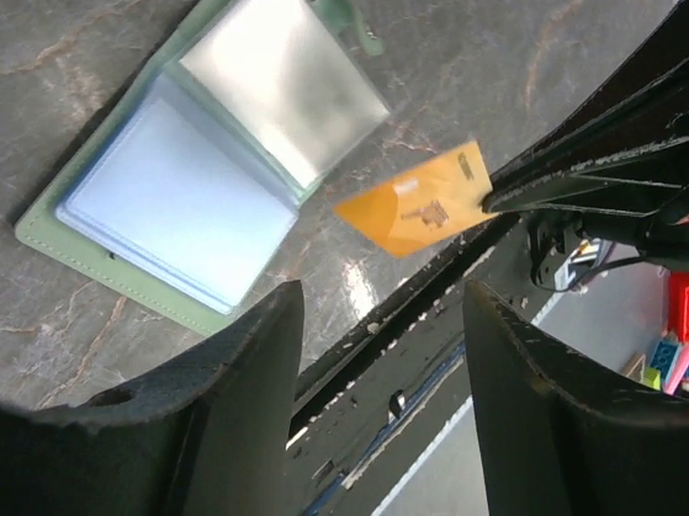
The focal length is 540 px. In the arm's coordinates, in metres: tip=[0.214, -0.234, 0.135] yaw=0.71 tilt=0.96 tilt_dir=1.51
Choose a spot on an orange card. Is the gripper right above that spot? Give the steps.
Orange card: at (422, 207)
Where the gripper would land: (190, 218)
Offset right in the image ≈ 0.036 m
Offset up in the image ≈ 0.015 m
Image right, in the arm's axes = (cos(yaw), sin(yaw)) = (cos(0.71), sin(0.71)) = (0.758, 0.652)
Image up, in the arm's axes = (-sin(yaw), cos(yaw)) = (-0.652, 0.758)
Move = offset right * image right + offset up * image up = 0.036 * (0.758, 0.652) + 0.015 * (-0.652, 0.758) = (0.018, 0.035) m
New position = tip + move = (0.214, -0.234) + (0.018, 0.035) = (0.232, -0.199) m
Distance to move = sqrt(0.018^2 + 0.035^2) = 0.039 m
Lined up (within 0.02 m)? 0.039 >= 0.02, so no
